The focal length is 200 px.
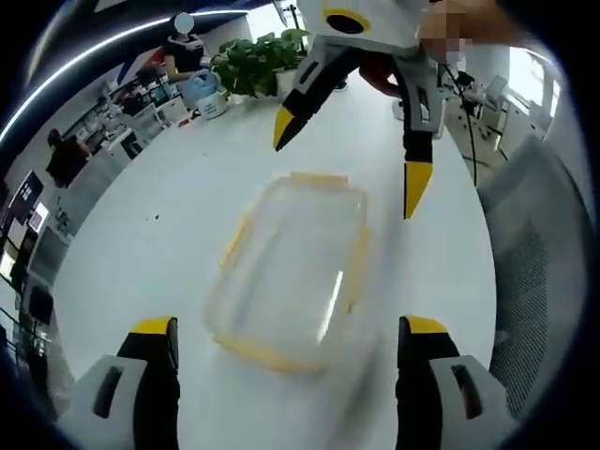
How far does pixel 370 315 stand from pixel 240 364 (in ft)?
0.478

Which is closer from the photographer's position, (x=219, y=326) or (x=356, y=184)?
(x=219, y=326)

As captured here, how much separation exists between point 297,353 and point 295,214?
0.586 ft

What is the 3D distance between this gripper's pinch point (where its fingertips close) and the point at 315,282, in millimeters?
91

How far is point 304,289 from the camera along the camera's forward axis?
20.9 centimetres

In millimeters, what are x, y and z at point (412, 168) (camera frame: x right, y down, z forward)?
(86, -43, 124)

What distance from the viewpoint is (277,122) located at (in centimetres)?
18.4

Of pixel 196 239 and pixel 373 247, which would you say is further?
pixel 196 239

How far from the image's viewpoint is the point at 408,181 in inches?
5.09

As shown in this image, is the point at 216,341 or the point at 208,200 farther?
the point at 208,200

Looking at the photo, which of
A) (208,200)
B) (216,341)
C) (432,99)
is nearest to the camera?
(432,99)

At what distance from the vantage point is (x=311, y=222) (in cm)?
26.2

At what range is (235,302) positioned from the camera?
0.212 m

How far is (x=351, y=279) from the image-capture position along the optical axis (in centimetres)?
20.6

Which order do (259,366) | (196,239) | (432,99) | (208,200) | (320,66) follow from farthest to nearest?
(208,200)
(196,239)
(259,366)
(320,66)
(432,99)

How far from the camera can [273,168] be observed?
13.75 inches

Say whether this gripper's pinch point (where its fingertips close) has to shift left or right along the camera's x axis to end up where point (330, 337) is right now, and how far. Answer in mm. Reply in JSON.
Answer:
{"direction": "right", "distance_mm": 36}

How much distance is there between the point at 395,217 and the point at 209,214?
28.4cm

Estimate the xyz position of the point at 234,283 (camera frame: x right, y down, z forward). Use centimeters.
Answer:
(-7.5, 6.8, 22.7)

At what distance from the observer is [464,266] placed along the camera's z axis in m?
0.180

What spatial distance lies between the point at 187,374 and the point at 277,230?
0.224 meters

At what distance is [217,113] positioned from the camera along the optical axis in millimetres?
643

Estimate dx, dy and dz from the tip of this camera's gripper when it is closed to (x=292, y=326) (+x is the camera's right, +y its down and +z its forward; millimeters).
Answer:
(-1, 52, 62)

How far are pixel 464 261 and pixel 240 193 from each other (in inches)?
13.98

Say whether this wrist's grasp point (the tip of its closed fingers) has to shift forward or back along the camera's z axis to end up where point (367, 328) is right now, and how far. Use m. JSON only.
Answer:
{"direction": "forward", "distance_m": 0.047}

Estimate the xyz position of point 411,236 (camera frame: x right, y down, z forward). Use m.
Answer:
(0.145, 0.012, 0.222)

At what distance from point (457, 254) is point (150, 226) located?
52.7 cm
